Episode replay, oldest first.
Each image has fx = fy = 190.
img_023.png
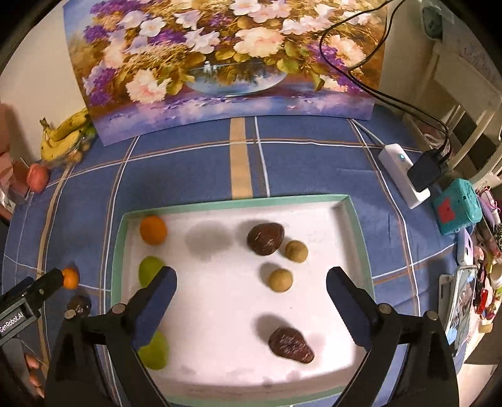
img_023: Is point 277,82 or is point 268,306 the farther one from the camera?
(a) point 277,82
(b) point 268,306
a
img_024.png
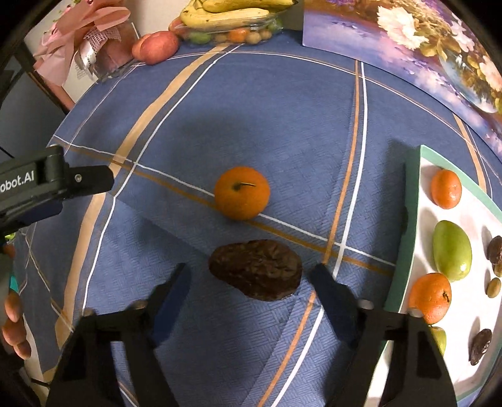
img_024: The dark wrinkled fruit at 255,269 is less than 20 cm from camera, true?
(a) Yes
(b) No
a
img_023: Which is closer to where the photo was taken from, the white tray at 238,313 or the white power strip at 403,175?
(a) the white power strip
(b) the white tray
b
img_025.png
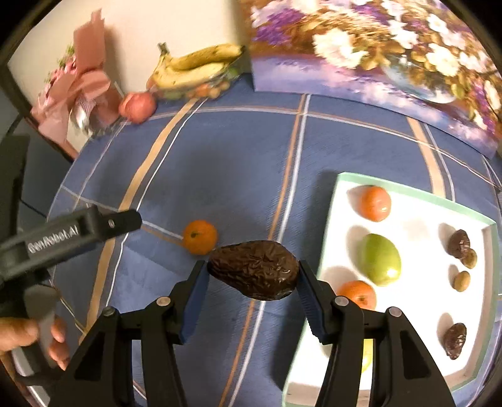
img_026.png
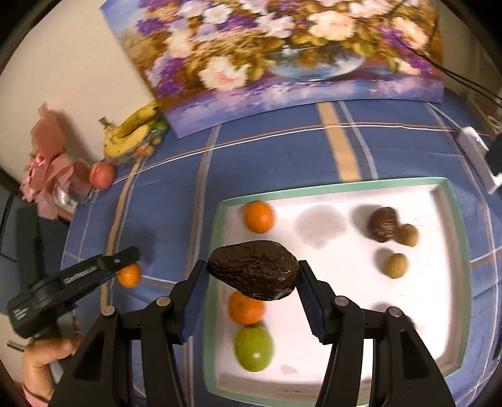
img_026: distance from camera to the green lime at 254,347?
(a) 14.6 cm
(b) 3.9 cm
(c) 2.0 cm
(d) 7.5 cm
a
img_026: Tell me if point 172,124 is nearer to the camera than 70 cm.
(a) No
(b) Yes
b
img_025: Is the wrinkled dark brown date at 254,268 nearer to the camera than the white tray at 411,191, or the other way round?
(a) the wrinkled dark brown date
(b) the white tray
a
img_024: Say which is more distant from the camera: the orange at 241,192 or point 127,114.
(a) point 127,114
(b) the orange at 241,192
a
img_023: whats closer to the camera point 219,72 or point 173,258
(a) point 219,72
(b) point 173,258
b
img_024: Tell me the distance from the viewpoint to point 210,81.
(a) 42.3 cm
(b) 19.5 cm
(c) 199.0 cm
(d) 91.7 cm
b
